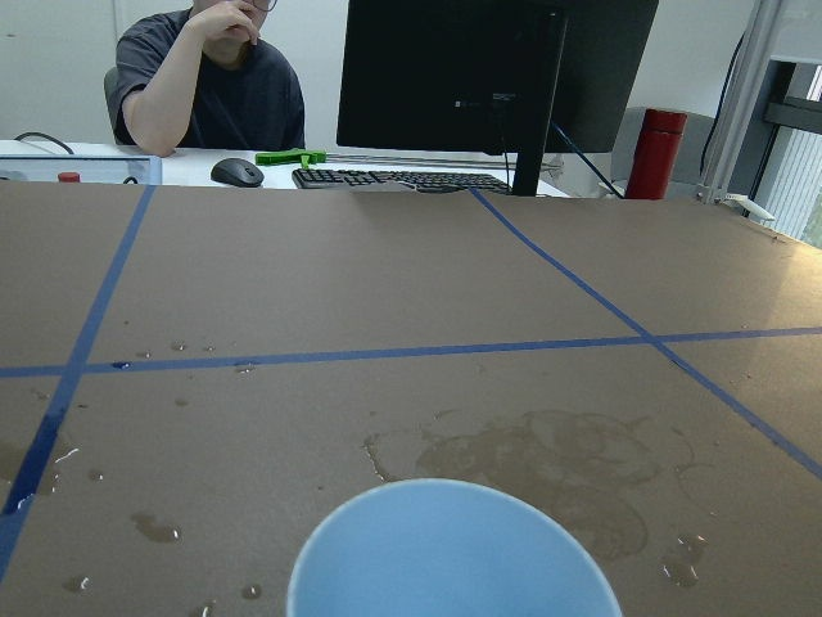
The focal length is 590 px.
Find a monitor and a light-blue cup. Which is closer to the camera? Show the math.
Monitor: at (452, 76), depth ≈ 85.2 cm
Light-blue cup: at (415, 546), depth ≈ 18.0 cm
Compare the depths: 18.0 < 85.2
Closer to the camera: light-blue cup
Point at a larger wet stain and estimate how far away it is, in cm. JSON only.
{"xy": [569, 463], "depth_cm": 31.7}
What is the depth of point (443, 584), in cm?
18.3
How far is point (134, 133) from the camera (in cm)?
120.6
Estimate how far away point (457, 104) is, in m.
0.877
